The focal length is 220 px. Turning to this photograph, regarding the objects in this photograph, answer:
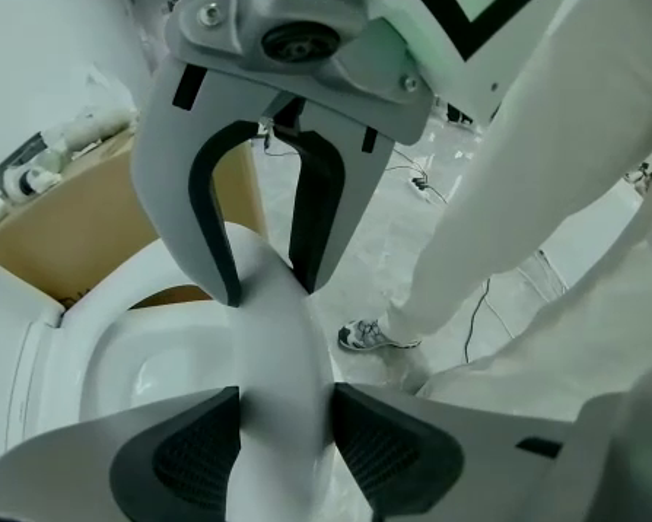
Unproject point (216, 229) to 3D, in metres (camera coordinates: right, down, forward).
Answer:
(-0.045, -0.014, 0.084)

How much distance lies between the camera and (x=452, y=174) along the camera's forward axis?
5.159 ft

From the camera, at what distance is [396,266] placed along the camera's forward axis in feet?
3.21

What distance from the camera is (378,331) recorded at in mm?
736

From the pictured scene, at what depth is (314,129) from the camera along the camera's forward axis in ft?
0.25

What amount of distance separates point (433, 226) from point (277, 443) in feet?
4.22

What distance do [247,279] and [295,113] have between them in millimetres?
83

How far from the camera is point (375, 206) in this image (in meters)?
1.18

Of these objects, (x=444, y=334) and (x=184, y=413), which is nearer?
(x=184, y=413)

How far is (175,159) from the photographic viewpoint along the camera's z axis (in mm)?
59

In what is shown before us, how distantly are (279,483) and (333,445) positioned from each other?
0.03 m

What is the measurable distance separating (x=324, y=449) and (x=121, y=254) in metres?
0.41

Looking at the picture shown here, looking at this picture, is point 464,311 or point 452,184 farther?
point 452,184

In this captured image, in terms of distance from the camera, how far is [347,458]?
0.239 feet

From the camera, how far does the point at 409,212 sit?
47.81 inches

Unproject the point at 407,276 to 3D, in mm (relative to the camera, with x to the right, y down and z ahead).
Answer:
(357, 63, 959)

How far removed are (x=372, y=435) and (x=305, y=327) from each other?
5.5 centimetres

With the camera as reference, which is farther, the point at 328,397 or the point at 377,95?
the point at 328,397

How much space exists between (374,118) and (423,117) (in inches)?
1.02

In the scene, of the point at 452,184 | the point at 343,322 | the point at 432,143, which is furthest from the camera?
the point at 432,143

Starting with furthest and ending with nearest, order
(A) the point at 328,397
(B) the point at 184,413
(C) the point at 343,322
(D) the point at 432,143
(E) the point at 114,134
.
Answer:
(D) the point at 432,143
(C) the point at 343,322
(E) the point at 114,134
(A) the point at 328,397
(B) the point at 184,413

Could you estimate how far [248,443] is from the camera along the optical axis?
0.248 feet

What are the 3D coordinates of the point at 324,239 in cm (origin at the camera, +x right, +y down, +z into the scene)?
(-0.1, -1.1, 11.6)
